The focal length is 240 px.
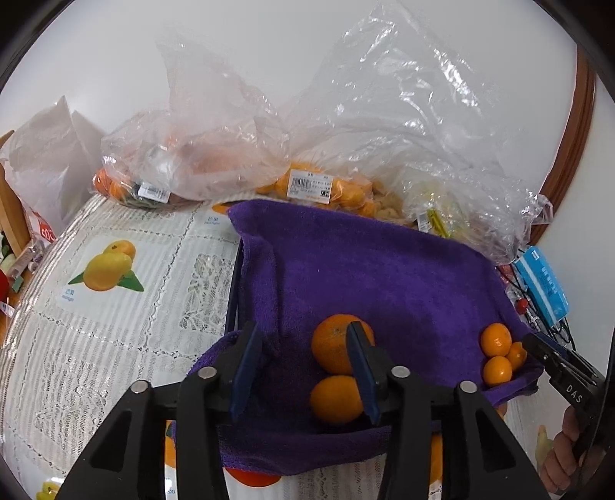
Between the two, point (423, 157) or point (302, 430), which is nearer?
point (302, 430)

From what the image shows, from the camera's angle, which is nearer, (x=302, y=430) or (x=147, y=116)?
(x=302, y=430)

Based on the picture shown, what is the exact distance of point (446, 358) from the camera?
0.589 ft

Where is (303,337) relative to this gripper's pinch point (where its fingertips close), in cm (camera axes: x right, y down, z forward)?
(0.0, 1.7, 3.8)

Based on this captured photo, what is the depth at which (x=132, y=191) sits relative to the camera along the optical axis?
19.7 centimetres

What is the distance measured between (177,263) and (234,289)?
8.0 centimetres

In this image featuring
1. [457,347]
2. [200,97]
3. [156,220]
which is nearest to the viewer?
[200,97]

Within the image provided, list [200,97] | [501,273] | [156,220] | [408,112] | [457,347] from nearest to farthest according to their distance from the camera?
[408,112] < [200,97] < [457,347] < [156,220] < [501,273]

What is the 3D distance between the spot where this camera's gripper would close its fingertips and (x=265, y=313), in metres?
0.04

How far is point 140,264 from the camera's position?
178 mm

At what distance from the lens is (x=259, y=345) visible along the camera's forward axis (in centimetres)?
10.7

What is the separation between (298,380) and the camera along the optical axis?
14.4cm

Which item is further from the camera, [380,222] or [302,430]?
[380,222]

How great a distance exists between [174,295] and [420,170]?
29.2 centimetres

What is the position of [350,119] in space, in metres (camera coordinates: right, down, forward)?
(0.034, -0.105, 0.144)

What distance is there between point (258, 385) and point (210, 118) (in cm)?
20.8

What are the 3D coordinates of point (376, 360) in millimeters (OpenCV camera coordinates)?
(28, 36, 84)

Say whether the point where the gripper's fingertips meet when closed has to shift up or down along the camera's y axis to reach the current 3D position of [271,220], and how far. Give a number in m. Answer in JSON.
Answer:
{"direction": "up", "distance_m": 0.078}

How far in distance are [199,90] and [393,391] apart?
239 mm

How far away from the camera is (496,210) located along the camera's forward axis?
23.4 cm

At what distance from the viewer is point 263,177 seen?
0.611ft

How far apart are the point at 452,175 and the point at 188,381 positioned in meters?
0.31

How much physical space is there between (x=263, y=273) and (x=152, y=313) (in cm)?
9.4

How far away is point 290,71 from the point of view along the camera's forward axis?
26.2 centimetres

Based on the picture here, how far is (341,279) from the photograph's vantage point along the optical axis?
0.22 metres

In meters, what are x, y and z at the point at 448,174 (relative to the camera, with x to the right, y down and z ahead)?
(0.177, -0.112, 0.233)

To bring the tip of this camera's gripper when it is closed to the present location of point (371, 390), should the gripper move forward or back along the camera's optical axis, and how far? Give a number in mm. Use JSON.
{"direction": "back", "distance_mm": 57}
